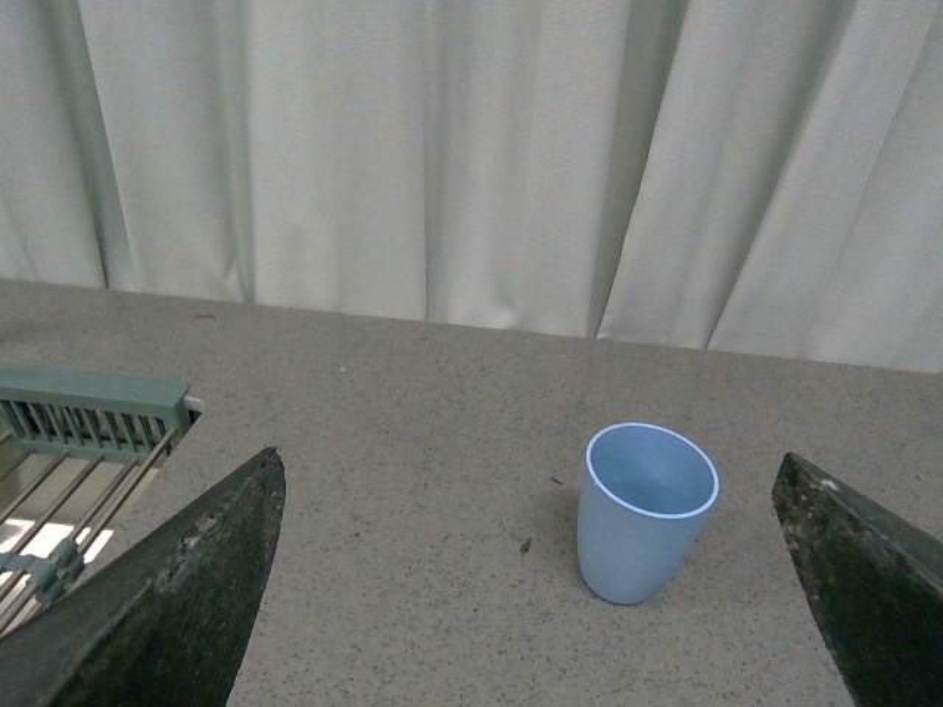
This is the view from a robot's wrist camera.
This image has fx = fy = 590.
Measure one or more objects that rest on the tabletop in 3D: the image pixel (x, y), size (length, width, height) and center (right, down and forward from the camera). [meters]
- light blue cup: [649, 492], [0.078, 0.076, 0.104], [0.105, 0.113, 0.377] m

